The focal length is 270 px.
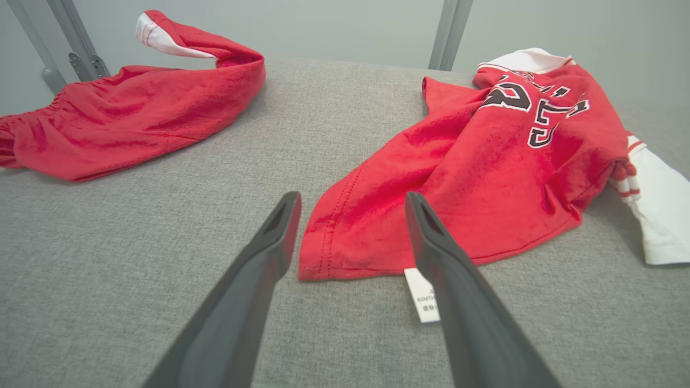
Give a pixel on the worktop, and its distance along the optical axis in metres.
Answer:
(108, 243), 0.163 metres

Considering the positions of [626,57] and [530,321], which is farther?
[626,57]

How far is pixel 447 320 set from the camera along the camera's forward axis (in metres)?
0.068

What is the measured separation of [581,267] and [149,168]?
1.057 feet

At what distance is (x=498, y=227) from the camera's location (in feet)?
0.586

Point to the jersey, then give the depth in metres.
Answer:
(458, 178), 0.184 metres

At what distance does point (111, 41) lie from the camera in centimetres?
71.6

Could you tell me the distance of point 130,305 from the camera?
0.141m

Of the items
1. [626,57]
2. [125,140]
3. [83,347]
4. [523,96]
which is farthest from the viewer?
[626,57]

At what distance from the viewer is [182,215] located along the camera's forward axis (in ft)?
0.588

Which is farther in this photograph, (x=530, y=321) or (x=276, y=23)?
(x=276, y=23)

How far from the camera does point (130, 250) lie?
161 millimetres

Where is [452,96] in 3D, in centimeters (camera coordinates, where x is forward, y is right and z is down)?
(28.7, 11.8, -9.7)

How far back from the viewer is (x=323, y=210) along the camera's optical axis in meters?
0.168

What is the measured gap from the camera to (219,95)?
22.2 cm

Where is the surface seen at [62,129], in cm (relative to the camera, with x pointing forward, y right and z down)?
(21.4, -24.6, -4.8)

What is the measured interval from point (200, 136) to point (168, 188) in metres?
0.055

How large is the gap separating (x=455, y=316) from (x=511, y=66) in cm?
44.0

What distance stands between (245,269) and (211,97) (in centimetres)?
19.7
